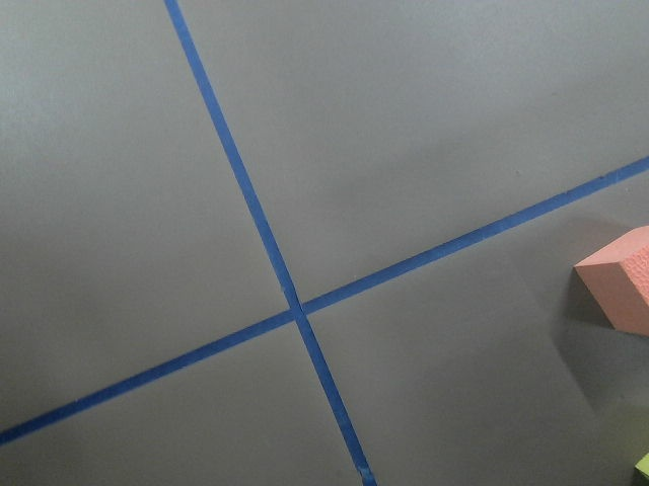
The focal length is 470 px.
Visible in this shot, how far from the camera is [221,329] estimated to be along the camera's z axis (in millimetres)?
375

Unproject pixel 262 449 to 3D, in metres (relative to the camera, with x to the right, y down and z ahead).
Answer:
(-0.049, 0.159, 0.368)

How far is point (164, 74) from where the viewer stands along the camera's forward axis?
1.273ft

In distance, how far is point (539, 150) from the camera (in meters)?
0.379

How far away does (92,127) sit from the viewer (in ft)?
1.269

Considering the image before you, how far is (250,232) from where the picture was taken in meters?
0.380

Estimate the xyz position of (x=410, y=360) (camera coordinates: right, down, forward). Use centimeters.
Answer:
(6.7, 9.1, 37.1)

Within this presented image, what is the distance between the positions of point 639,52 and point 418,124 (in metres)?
0.190

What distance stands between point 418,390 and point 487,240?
0.428ft

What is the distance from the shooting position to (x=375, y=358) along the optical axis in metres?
0.372

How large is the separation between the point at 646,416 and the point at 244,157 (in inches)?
14.83

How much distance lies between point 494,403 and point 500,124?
0.222m

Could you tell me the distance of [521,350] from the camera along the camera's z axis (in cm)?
37.0

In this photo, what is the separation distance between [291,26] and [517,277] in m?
0.274

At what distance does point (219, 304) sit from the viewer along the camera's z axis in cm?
37.6

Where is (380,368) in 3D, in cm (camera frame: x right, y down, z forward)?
(4.4, 9.6, 37.1)

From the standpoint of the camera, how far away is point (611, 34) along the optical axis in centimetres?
38.2

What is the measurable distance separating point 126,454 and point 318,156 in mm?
281
